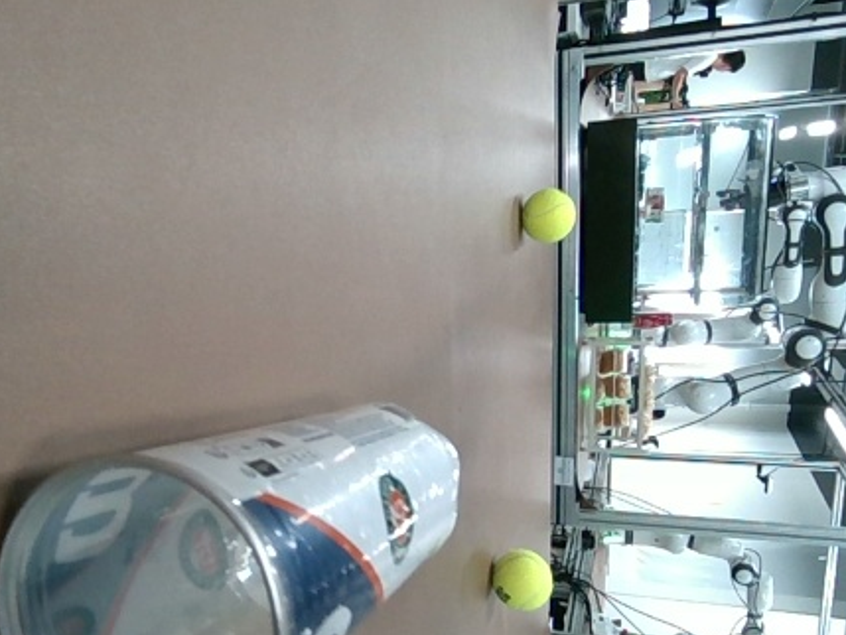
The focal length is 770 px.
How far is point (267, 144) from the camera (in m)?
0.310
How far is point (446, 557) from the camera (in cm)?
63.9
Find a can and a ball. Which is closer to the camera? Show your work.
Can: pixel (202, 568), depth ≈ 25.7 cm
Ball: pixel (521, 572), depth ≈ 85.1 cm
Depths: 25.7 < 85.1
Closer: can
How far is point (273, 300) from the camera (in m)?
0.320
